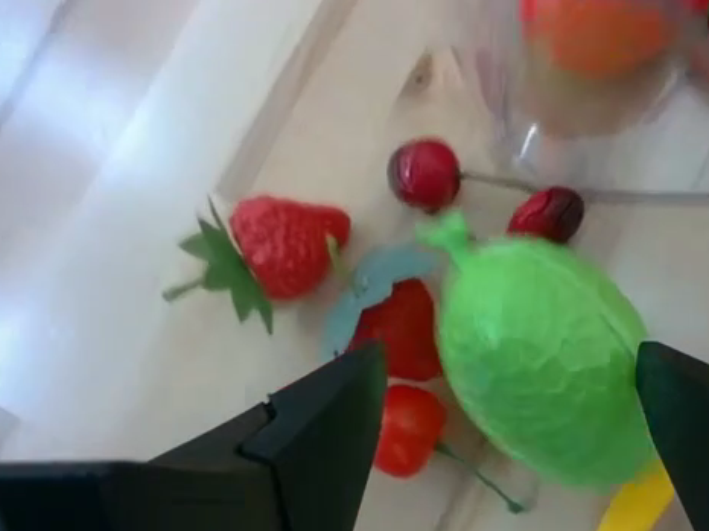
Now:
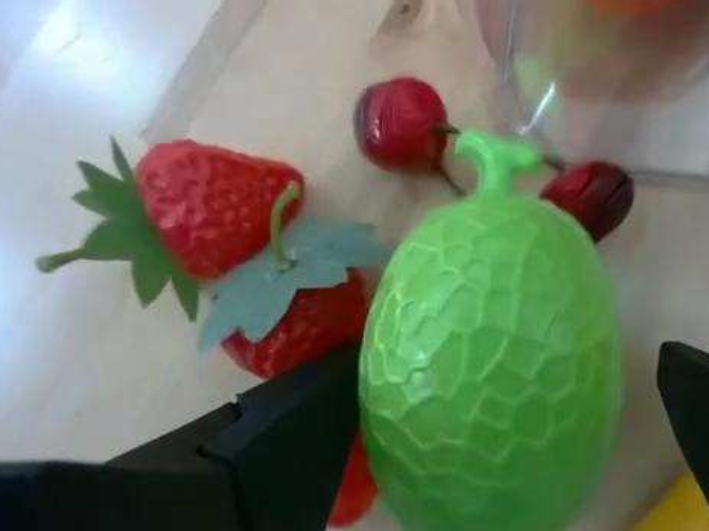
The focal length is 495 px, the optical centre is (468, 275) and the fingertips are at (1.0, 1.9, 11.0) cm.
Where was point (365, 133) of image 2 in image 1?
[398, 182]
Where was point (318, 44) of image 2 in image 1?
[352, 112]
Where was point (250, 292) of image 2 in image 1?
[336, 307]
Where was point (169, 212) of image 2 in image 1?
[259, 250]
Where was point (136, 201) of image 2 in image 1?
[231, 244]
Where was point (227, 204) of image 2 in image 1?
[300, 242]
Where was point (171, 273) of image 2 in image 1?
[258, 297]
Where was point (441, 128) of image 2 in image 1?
[456, 175]
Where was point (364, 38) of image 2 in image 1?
[386, 105]
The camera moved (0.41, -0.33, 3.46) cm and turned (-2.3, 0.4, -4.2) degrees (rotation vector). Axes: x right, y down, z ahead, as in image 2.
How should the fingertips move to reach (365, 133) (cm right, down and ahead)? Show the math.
Match in image 1: (398, 182)
Lens distortion: small
Without the rotation = (398, 182) rotated by (2.3, -0.4, 4.2) degrees = (402, 156)
Disparity in x = 402 − 365 = 37 px
Pixels from centre = 402 − 468 = -66 px
Depth = (focal length × move right − pixels from centre × move ahead) / disparity = (495 × 0.41 − (-66) × 3.46) / 37 = (202.95 − (-228.36)) / 37 = 431.31 / 37 = 11.7 cm
Right of the camera = (x − centre x) × depth / focal length = (365 − 468) × 11.7 / 495 = -2.4 cm
Down from the camera = (y − centre y) × depth / focal length = (133 − 275) × 11.7 / 495 = -3.4 cm
From the fingertips = (right, down, depth) − fingertips = (-2.4, -3.4, 11.7) − (1.0, 1.9, 11.0) = (-3.4, -5.3, 0.7) cm
Would the fingertips close on that exact spot? no
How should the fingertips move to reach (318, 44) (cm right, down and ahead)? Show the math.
Match in image 1: (352, 112)
Lens distortion: small
Without the rotation = (352, 112) rotated by (2.3, -0.4, 4.2) degrees = (360, 81)
Disparity in x = 360 − 318 = 42 px
Pixels from centre = 360 − 468 = -108 px
Depth = (focal length × move right − pixels from centre × move ahead) / disparity = (495 × 0.41 − (-108) × 3.46) / 42 = (202.95 − (-373.68)) / 42 = 576.63 / 42 = 13.7 cm
Right of the camera = (x − centre x) × depth / focal length = (318 − 468) × 13.7 / 495 = -4.2 cm
Down from the camera = (y − centre y) × depth / focal length = (44 − 275) × 13.7 / 495 = -6.4 cm
From the fingertips = (right, down, depth) − fingertips = (-4.2, -6.4, 13.7) − (1.0, 1.9, 11.0) = (-5.2, -8.3, 2.7) cm
Would the fingertips close on that exact spot? no
